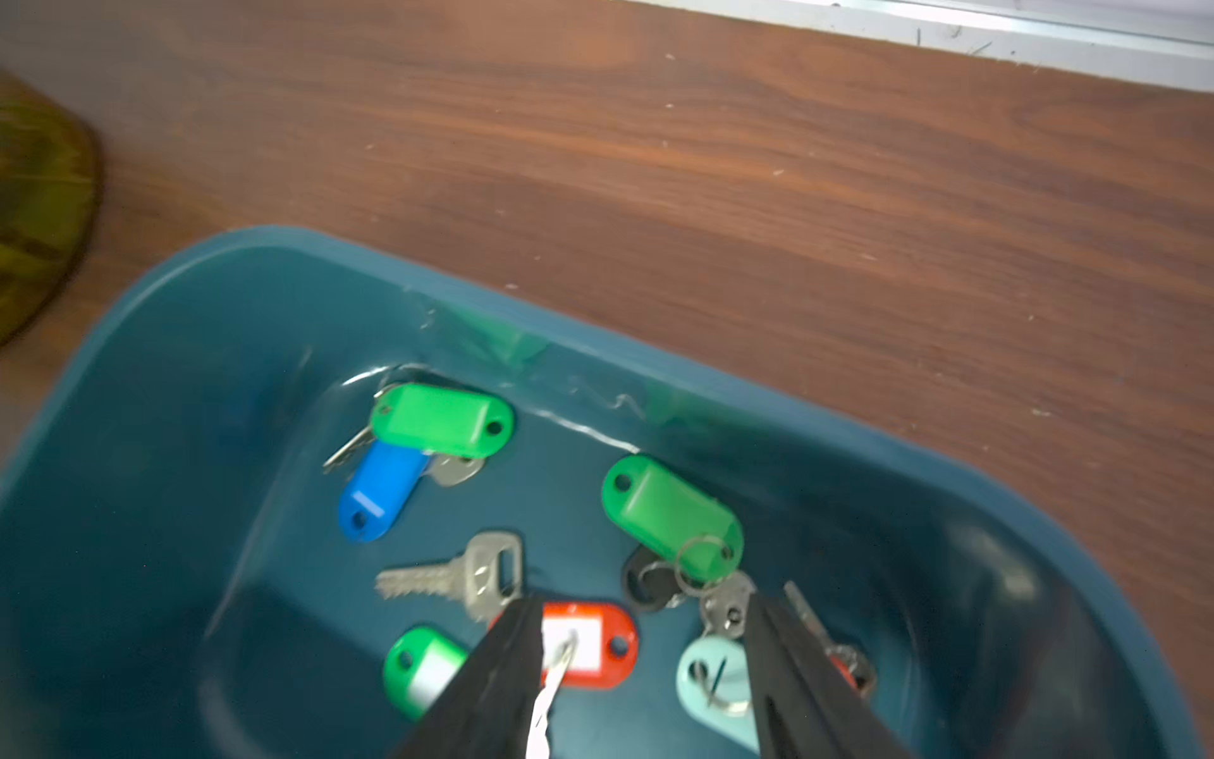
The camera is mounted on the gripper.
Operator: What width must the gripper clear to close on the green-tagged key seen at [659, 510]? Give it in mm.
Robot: 23 mm.
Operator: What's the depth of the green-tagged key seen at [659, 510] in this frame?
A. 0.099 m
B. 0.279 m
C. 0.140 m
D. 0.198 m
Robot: C.
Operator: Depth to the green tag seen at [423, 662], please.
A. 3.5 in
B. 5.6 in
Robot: B.
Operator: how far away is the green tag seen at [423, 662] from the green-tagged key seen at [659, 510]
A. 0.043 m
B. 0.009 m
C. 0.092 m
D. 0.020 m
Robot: C.
